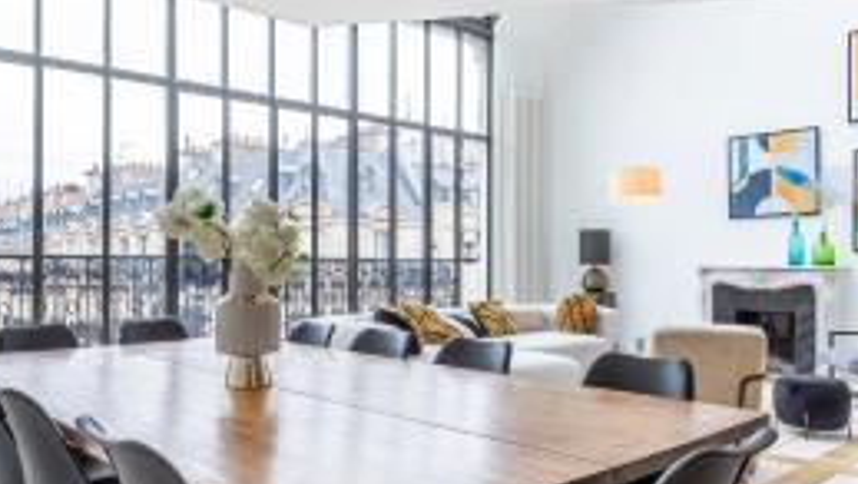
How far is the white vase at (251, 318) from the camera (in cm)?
247.5
